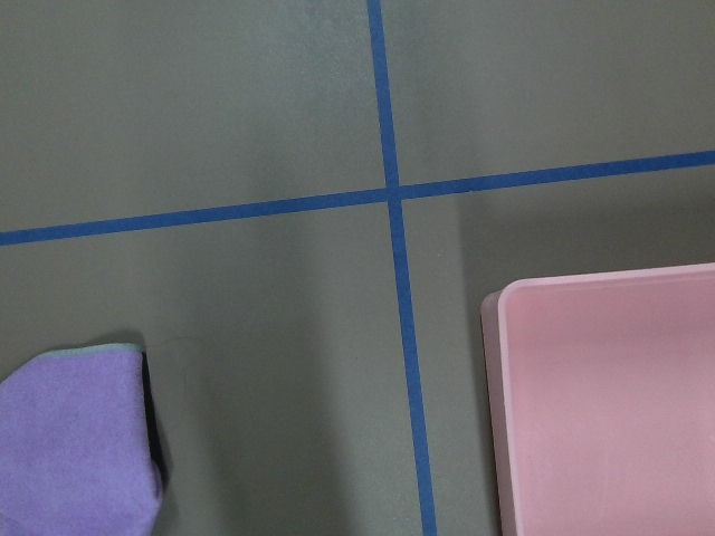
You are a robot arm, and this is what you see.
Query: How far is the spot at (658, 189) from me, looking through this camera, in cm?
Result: Approximately 37.5 centimeters.
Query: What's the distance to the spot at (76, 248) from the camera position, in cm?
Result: Approximately 39.4 centimeters.
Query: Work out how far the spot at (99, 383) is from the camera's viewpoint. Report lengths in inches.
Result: Approximately 14.6 inches.
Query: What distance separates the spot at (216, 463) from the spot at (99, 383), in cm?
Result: Approximately 10.2 centimeters.
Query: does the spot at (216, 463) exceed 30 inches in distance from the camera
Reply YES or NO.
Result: NO.
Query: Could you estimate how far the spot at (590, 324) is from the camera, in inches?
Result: Approximately 14.6 inches.
